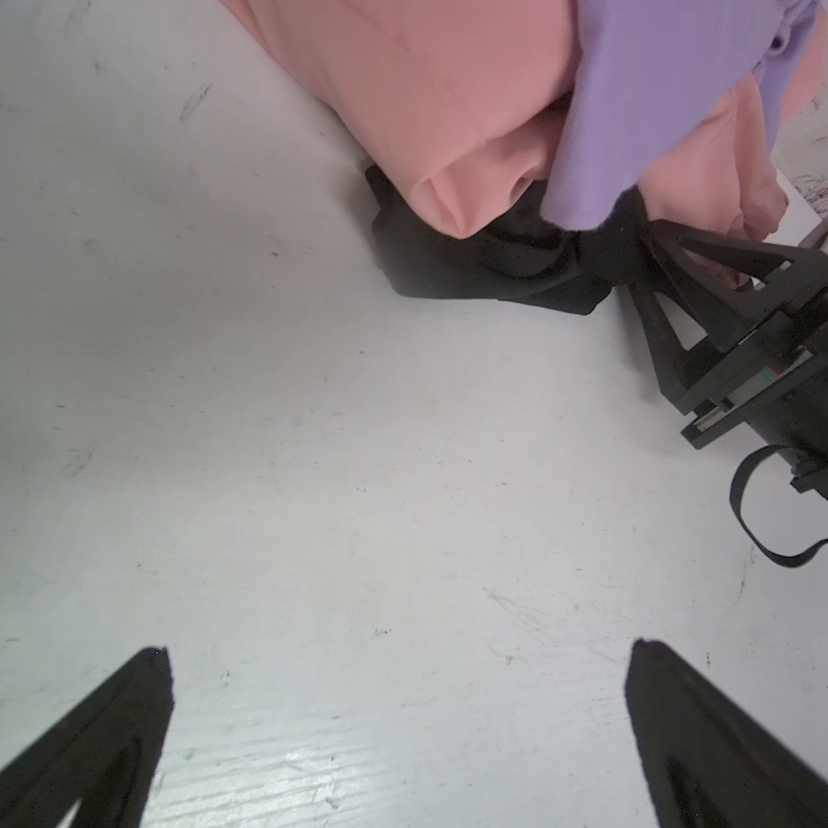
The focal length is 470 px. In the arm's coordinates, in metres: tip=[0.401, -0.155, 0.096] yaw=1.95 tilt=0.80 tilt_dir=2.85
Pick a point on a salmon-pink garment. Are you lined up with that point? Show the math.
Salmon-pink garment: pixel (443, 71)
Spot straight below the gripper: (266, 586)
Offset right in the image ≈ 0.022 m
Offset up in the image ≈ 0.143 m
Image right, in the arm's axes = (cos(yaw), sin(yaw)) = (cos(1.95), sin(1.95)) = (-0.370, 0.929)
Image up, in the arm's axes = (-sin(yaw), cos(yaw)) = (-0.929, -0.370)
Move = offset right × image right + offset up × image up = 0.022 × (-0.370, 0.929) + 0.143 × (-0.929, -0.370) = (-0.141, -0.032) m
New position = tip + move = (0.401, -0.155) + (-0.141, -0.032) = (0.260, -0.187) m
Length of the move = √((-0.141)² + (-0.032)²) = 0.145 m
Lined up (within 0.02 m)? 0.145 ≥ 0.02, so no
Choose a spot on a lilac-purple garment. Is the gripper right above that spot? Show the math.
Lilac-purple garment: pixel (671, 45)
Spot straight below the gripper: (266, 586)
Offset right in the image ≈ 0.100 m
Offset up in the image ≈ 0.169 m
Image right, in the arm's axes = (cos(yaw), sin(yaw)) = (cos(1.95), sin(1.95)) = (-0.370, 0.929)
Image up, in the arm's axes = (-sin(yaw), cos(yaw)) = (-0.929, -0.370)
Move = offset right × image right + offset up × image up = 0.100 × (-0.370, 0.929) + 0.169 × (-0.929, -0.370) = (-0.194, 0.030) m
New position = tip + move = (0.401, -0.155) + (-0.194, 0.030) = (0.207, -0.125) m
Length of the move = √((-0.194)² + 0.030²) = 0.196 m
Lined up (within 0.02 m)? 0.196 ≥ 0.02, so no
